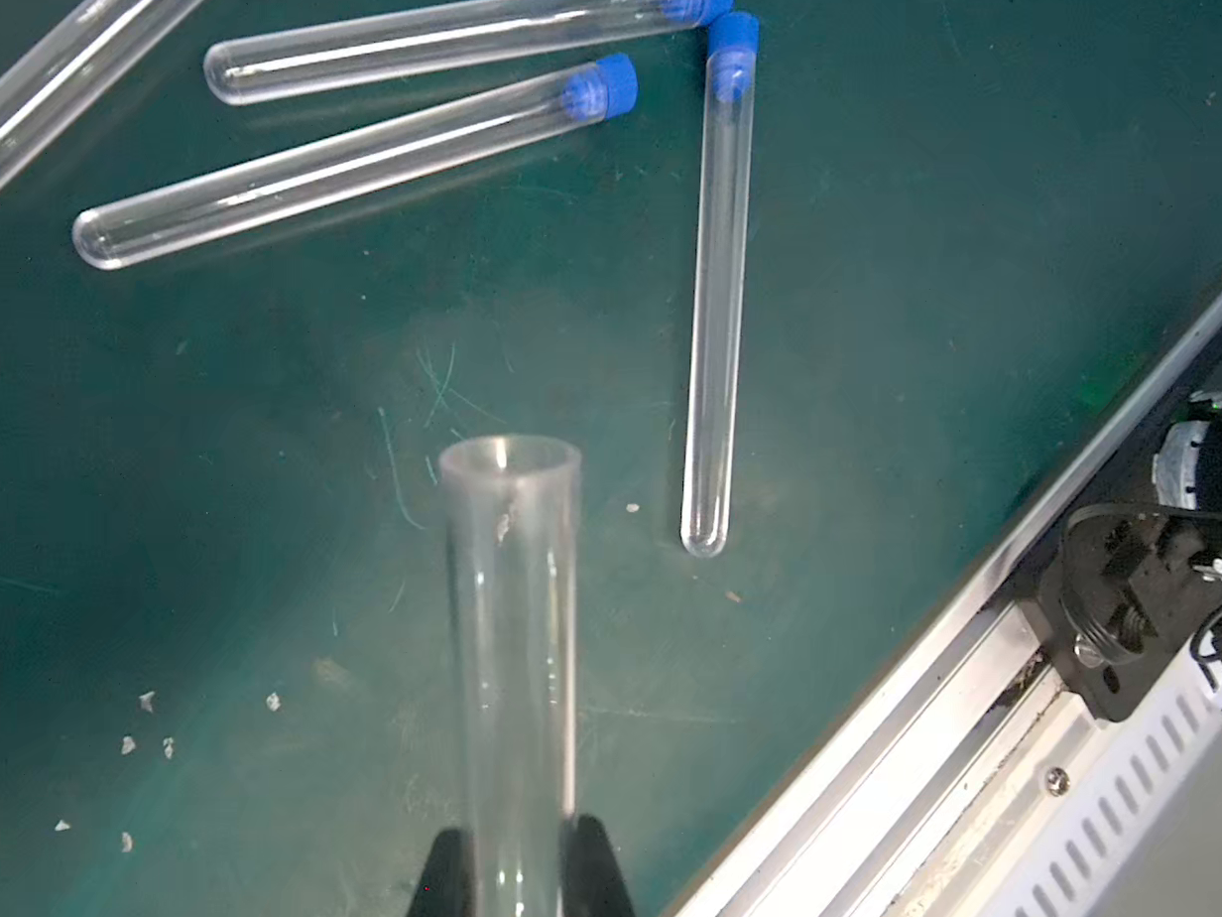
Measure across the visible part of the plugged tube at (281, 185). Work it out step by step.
Physical span ≈ 16.0 cm
Edges: (75, 247), (635, 79)
Span in pixels = sqrt((635 - 75)^2 + (247 - 79)^2) = 585 px
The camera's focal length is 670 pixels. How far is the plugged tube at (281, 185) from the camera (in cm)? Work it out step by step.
Distance = focal length * physical span / span in pixels = 670 * 16.0 / 585 = 18.3 cm
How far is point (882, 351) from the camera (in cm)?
23.5
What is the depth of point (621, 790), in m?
0.208
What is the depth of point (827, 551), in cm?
22.9
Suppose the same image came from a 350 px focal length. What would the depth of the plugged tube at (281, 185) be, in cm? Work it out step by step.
Distance = focal length * physical span / span in pixels = 350 * 16.0 / 585 = 9.6 cm
